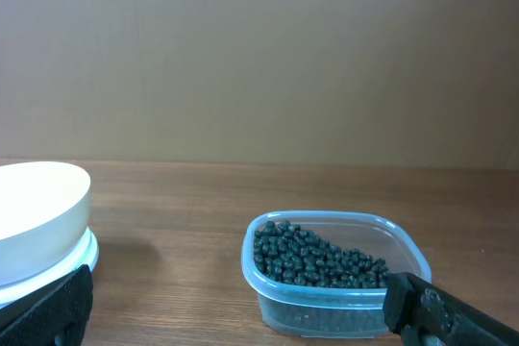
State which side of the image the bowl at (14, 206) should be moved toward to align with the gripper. right
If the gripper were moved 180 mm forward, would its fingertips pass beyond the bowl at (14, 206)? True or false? false
